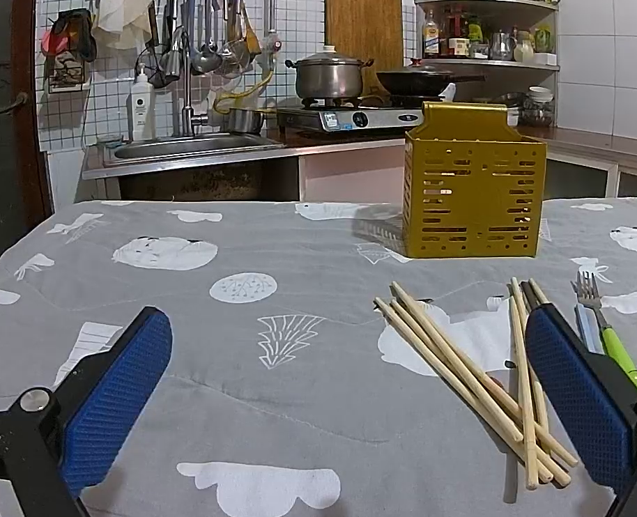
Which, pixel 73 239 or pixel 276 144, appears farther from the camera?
pixel 276 144

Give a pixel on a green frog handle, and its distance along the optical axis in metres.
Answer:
[608, 332], 0.280 metres

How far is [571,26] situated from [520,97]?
476mm

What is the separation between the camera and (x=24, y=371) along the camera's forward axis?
9.85 inches

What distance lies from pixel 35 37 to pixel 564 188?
80.86 inches

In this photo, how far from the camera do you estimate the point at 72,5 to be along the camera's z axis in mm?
1182

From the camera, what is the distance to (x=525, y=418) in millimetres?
215

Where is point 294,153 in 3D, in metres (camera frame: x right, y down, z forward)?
(-0.069, -0.293, 1.187)

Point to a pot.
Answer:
(329, 77)

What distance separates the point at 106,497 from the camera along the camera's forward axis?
173mm

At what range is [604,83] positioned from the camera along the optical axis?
158.7cm

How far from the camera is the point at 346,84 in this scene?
140.8 centimetres

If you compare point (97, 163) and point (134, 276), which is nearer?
point (134, 276)

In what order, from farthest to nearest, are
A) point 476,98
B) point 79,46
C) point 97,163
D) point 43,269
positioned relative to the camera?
point 476,98 > point 79,46 > point 97,163 > point 43,269

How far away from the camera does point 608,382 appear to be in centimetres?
7.1

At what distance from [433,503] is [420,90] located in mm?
1637

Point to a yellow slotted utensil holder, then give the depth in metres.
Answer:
(473, 191), 0.429 metres

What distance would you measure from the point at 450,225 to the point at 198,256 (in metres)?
0.274

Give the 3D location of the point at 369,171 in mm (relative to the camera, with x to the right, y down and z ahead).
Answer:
(171, -289, 1414)

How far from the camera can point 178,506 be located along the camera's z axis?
175mm

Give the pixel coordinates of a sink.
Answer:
[193,149]
